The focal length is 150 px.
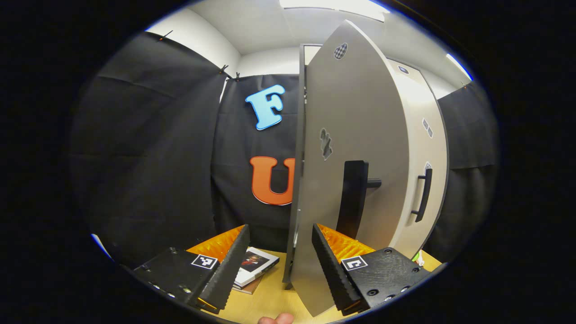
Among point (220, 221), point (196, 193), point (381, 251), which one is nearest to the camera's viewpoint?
point (381, 251)

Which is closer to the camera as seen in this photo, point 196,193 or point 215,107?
point 196,193

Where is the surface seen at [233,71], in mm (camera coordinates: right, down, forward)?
(-432, -857, 873)

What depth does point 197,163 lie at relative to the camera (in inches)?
25.74

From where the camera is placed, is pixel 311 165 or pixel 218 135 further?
pixel 218 135

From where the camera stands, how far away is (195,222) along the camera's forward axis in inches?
23.80

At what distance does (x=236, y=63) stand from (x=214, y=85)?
2.739ft

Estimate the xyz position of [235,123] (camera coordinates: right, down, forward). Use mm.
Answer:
(-313, -286, 802)

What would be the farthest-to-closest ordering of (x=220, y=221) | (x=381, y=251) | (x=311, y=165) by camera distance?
(x=220, y=221) > (x=311, y=165) > (x=381, y=251)

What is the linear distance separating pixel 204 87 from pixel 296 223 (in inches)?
36.35

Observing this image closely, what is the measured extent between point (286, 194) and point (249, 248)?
1.253ft

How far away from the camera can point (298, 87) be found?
0.856 m

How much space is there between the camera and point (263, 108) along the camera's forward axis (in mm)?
847

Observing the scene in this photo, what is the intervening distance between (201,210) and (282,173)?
522 mm

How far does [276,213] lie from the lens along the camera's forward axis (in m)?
0.756

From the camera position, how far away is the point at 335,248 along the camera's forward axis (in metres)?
0.087

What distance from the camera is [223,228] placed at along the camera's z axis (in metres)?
0.746

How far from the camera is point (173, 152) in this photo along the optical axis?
526 millimetres

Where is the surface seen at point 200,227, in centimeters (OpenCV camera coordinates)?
(-48.4, 40.0, 61.9)

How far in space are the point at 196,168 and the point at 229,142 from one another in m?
0.251

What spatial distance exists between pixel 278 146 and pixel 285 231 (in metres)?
0.565

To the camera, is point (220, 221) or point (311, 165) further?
point (220, 221)

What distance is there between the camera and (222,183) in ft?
2.450
